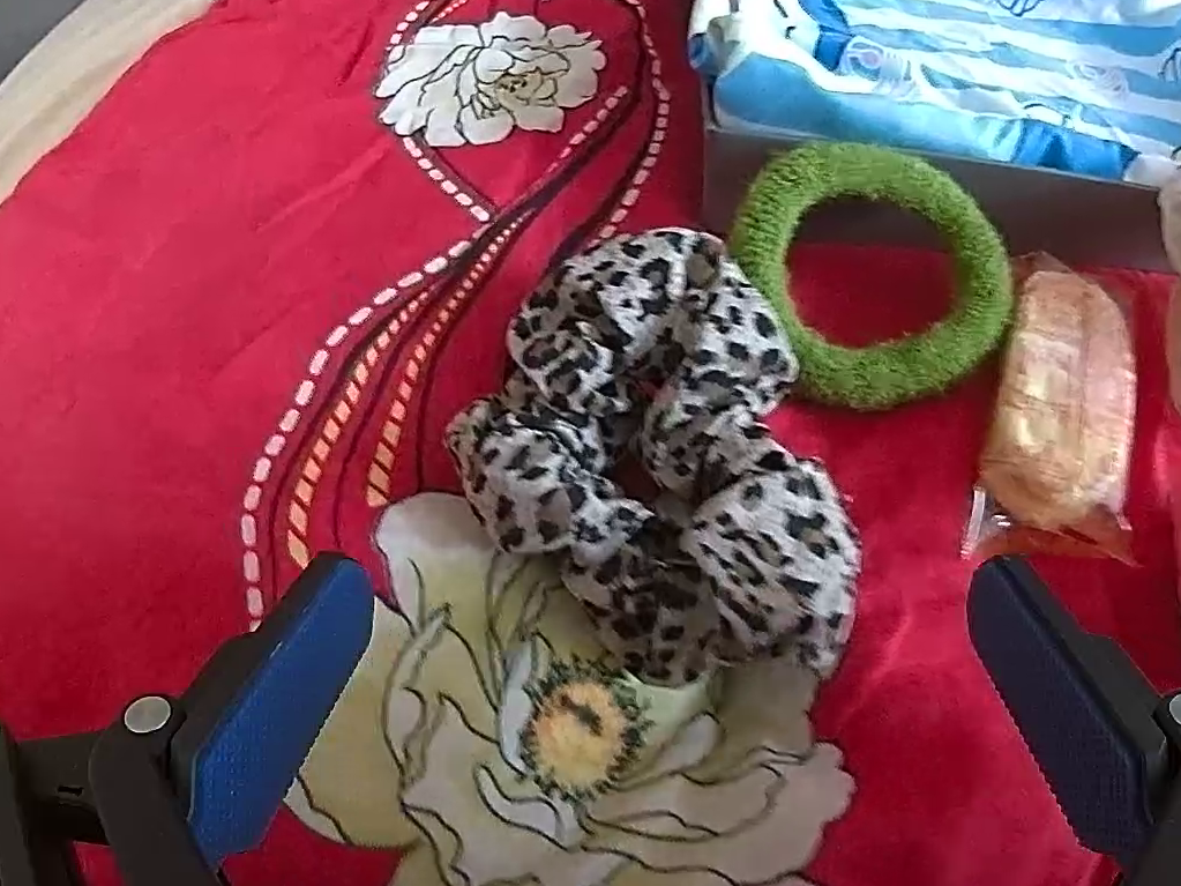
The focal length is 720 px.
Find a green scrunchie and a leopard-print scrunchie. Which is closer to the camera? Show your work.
Green scrunchie: at (882, 376), depth ≈ 17.7 cm
Leopard-print scrunchie: at (651, 355), depth ≈ 15.5 cm
Compare the depths: 15.5 < 17.7
Closer: leopard-print scrunchie
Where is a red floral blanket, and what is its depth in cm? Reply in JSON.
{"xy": [202, 355], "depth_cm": 16.4}
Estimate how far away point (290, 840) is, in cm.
9.7
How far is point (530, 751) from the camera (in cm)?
12.6
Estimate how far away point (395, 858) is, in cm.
10.2
